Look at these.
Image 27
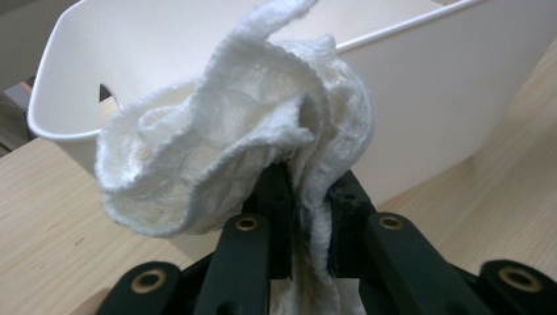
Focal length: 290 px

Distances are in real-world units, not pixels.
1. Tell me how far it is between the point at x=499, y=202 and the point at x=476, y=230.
The distance is about 1.2 inches.
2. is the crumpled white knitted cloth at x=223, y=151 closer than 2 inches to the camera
no
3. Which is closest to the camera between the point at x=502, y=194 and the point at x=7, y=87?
I'd say the point at x=502, y=194.
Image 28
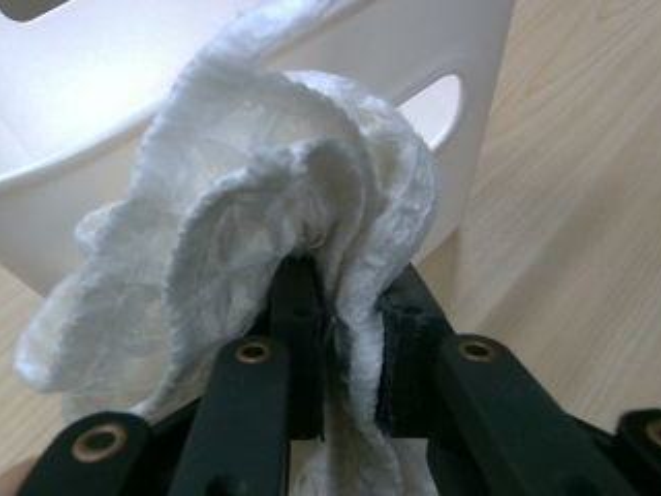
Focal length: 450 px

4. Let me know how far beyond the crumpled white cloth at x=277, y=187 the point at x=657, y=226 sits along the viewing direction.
Something like 5.4 inches.
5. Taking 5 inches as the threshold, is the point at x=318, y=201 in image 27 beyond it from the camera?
no
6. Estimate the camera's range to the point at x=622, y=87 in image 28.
It's 10.7 inches away.
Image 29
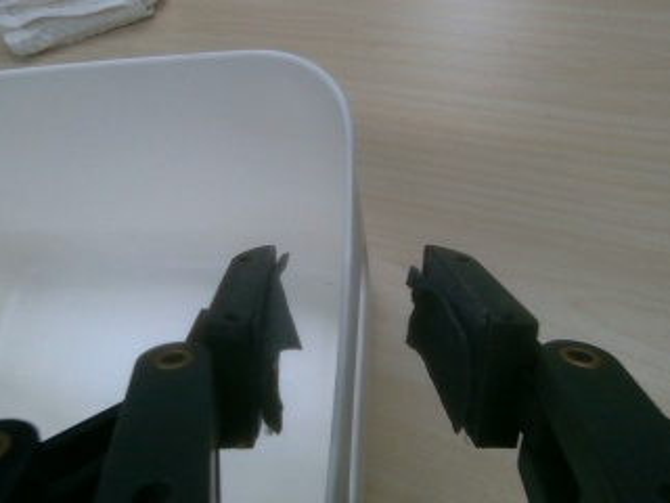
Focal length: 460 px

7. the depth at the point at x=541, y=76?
11.9 inches or so.
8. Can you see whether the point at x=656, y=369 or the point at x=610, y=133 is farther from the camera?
I think the point at x=610, y=133.
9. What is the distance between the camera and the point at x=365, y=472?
About 8.8 inches.
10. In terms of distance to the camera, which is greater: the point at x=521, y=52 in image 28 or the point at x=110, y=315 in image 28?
I think the point at x=521, y=52 in image 28.
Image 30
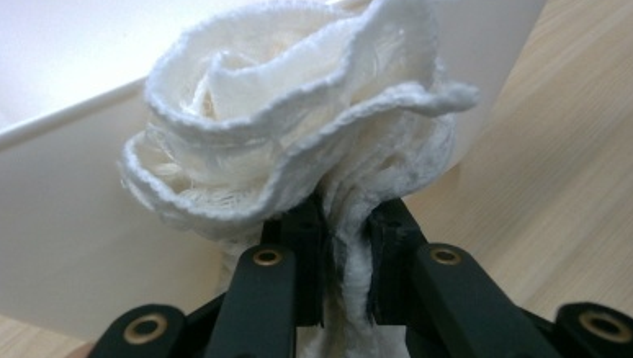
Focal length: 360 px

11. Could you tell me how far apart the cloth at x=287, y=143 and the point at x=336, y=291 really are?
~1.5 inches
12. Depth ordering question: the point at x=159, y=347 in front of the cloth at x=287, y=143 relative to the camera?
yes
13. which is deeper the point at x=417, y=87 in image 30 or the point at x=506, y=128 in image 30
The point at x=506, y=128 in image 30 is further.
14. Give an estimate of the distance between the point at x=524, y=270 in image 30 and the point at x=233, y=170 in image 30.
That's roughly 7.0 inches.
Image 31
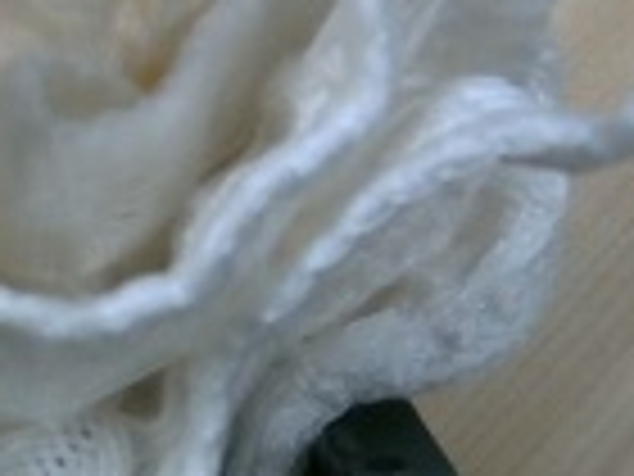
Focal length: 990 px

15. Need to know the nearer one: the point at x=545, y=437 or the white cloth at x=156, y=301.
The white cloth at x=156, y=301 is closest.
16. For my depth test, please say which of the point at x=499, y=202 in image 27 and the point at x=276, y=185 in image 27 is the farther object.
I'd go with the point at x=499, y=202 in image 27.
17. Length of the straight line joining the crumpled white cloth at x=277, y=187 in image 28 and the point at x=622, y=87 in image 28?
About 10.9 inches, straight-line.
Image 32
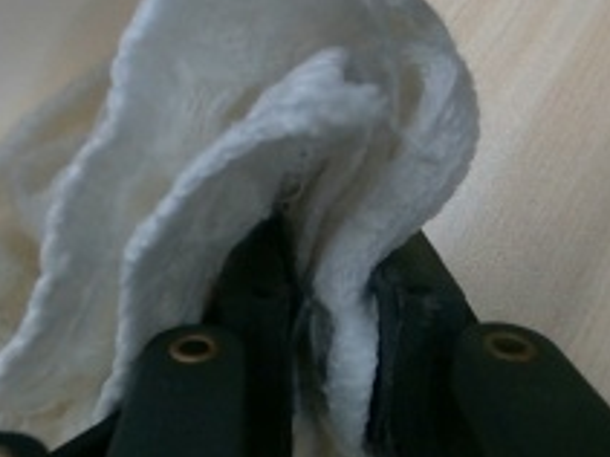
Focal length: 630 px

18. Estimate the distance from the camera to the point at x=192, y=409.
Estimated at 2.4 inches.
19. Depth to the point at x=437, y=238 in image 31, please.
That's 3.5 inches.
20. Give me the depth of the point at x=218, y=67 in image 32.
Its depth is about 3.3 inches.
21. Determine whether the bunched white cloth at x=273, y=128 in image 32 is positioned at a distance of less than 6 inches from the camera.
yes
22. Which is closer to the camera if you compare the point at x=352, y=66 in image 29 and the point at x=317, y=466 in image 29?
The point at x=317, y=466 in image 29 is nearer the lens.
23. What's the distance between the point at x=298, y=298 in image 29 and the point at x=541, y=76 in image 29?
8.4 inches or so.
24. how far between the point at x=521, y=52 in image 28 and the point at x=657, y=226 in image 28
Approximately 5.9 inches.
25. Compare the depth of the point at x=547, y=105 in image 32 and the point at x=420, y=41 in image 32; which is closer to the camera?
The point at x=420, y=41 in image 32 is closer.
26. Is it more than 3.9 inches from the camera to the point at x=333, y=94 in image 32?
no
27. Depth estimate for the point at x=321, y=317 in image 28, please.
Roughly 3.3 inches from the viewpoint.
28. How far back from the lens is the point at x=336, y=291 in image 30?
Looks like 3.5 inches.
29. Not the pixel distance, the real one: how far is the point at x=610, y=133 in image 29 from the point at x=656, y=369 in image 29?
Around 5.4 inches, point to point.
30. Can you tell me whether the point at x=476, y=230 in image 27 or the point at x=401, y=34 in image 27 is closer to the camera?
The point at x=401, y=34 in image 27 is nearer the lens.
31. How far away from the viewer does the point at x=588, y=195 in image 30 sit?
Somewhere near 8.5 inches.
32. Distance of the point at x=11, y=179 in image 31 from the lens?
I'd say 3.2 inches.
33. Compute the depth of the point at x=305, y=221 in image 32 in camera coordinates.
Maybe 3.5 inches.
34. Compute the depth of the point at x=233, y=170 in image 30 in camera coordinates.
Approximately 3.3 inches.
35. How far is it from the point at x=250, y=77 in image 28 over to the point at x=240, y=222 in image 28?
Roughly 1.0 inches in a straight line.
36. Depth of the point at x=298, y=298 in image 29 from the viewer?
I'd say 9.6 inches.
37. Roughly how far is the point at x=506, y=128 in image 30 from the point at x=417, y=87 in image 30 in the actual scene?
I get 8.0 inches.
